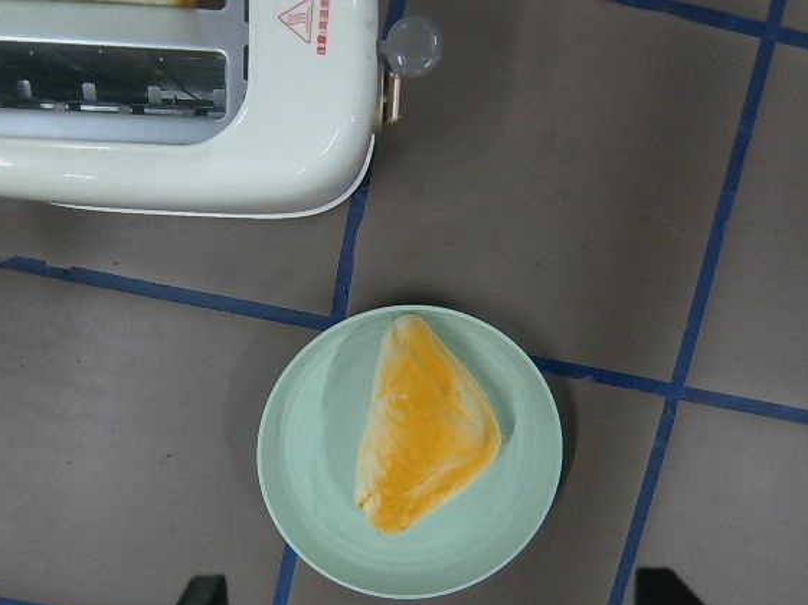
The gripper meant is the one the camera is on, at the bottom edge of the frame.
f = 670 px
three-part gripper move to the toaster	11 cm to the left, then 14 cm up, then 12 cm forward
